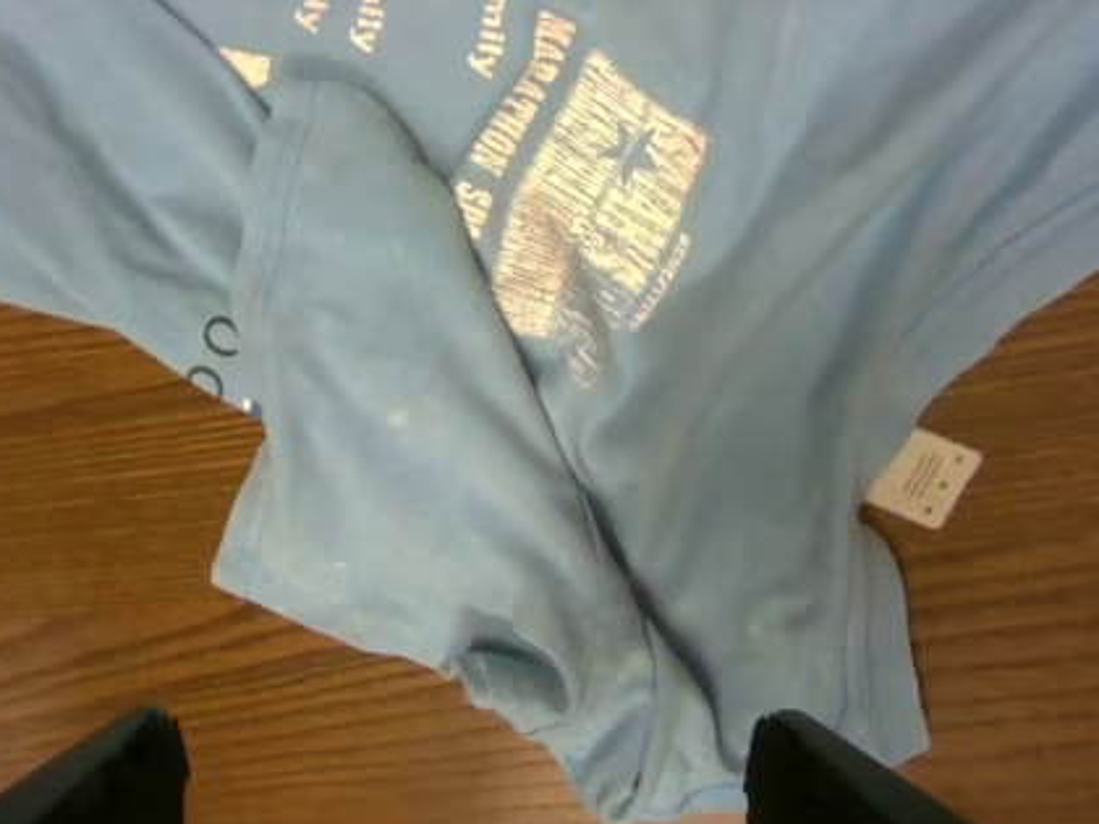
Operator: Is a finger opening of 0.0091 meters wide enough for the small white tag? Write 1 for yes and 0 for no.
Robot: 0
Operator: In this wrist-camera shot, is the light blue T-shirt @ (x=584, y=239) to the right or the left of the small white tag?
Robot: Left
Operator: Should the small white tag go down or up in the frame in order to reach the light blue T-shirt @ (x=584, y=239)?
Robot: Up
